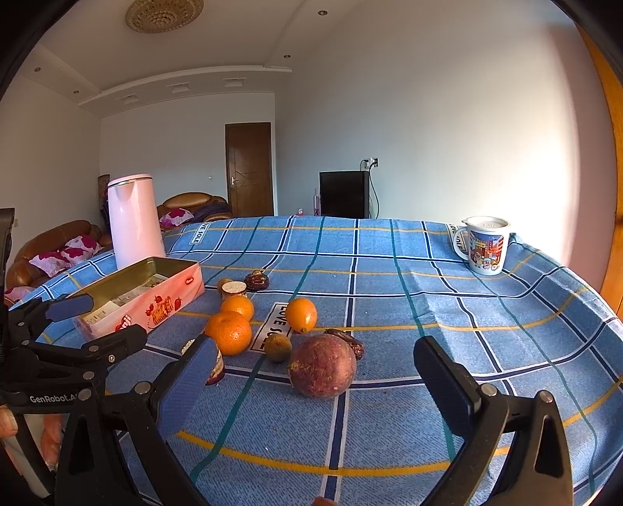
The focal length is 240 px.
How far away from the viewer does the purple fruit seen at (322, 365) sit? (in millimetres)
150 mm.

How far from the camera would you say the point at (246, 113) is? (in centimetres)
369.6 cm.

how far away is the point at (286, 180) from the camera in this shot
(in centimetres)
379.3 cm.

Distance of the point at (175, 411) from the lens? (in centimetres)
6.1 cm.

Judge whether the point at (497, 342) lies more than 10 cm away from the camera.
Yes.

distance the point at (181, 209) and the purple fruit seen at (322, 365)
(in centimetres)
385.0 cm.

